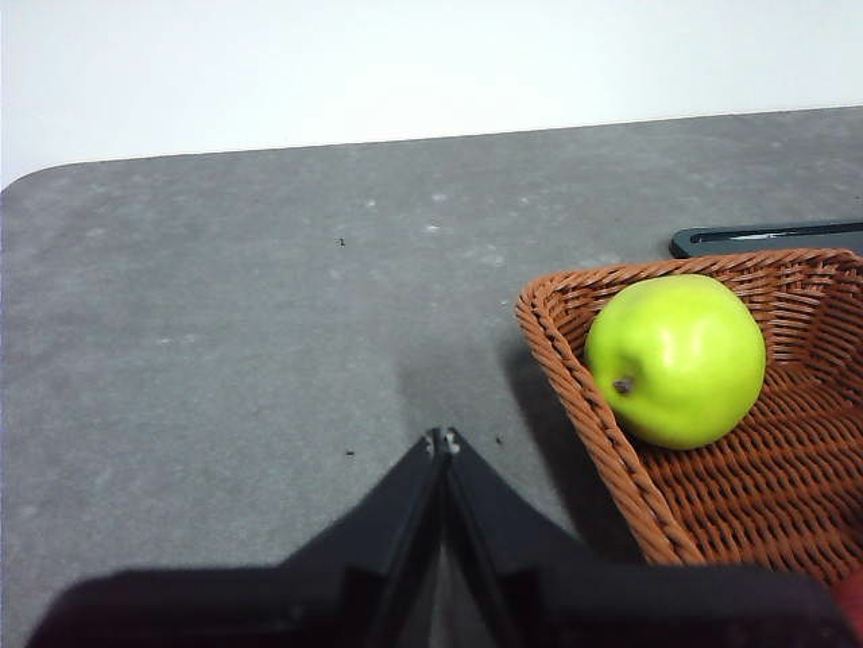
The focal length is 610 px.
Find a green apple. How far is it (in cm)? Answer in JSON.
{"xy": [676, 361], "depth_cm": 23.7}
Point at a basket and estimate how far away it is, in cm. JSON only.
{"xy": [567, 366], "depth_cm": 24.7}
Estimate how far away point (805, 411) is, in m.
0.302
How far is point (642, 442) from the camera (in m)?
0.281
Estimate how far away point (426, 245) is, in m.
0.492
